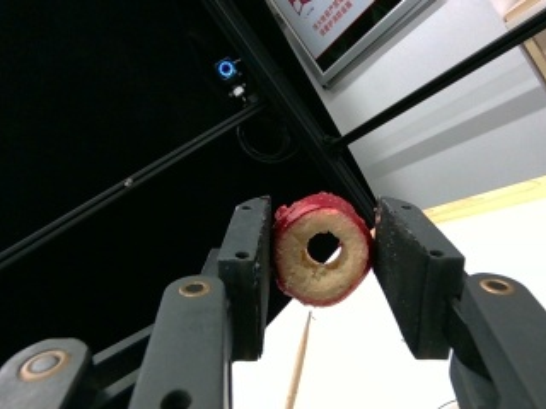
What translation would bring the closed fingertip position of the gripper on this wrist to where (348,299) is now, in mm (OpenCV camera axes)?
(76, 105, 327)

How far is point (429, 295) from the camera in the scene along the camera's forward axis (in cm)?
7.2

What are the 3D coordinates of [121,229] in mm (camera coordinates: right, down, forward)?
(-467, 77, 1171)

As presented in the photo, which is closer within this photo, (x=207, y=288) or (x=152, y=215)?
(x=207, y=288)

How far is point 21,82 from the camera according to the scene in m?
1.11

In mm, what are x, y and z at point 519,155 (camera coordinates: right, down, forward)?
(913, -180, 1317)

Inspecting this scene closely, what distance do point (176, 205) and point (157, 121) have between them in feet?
0.97

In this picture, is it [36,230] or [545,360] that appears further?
[36,230]

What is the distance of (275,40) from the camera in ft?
4.89

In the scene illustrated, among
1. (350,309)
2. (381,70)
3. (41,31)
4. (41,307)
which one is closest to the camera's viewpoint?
(350,309)

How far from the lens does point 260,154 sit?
4.796 feet

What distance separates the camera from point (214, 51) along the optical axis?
1.42m

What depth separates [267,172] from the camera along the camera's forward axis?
147.5 cm

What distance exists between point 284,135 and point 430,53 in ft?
2.04

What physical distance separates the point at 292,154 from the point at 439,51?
2.150ft

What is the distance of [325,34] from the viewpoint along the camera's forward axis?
152.2cm

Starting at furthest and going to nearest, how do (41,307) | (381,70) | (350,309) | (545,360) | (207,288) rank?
(381,70) > (41,307) > (350,309) > (207,288) > (545,360)

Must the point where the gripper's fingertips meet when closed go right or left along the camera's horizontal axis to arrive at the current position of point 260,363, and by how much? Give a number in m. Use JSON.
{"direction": "left", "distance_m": 0.030}

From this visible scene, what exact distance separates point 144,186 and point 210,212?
23.9 cm

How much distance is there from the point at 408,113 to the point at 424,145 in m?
0.15

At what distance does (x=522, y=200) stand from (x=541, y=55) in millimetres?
1105

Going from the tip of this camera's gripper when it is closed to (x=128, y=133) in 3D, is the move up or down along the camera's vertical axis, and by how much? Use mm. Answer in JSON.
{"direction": "up", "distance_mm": 241}

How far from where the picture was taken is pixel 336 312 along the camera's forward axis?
429 mm

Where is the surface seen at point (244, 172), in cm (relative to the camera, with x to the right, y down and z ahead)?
(-10.6, -12.1, 142.7)

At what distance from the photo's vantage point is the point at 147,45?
52.23 inches

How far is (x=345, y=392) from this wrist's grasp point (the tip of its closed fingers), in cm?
24.0
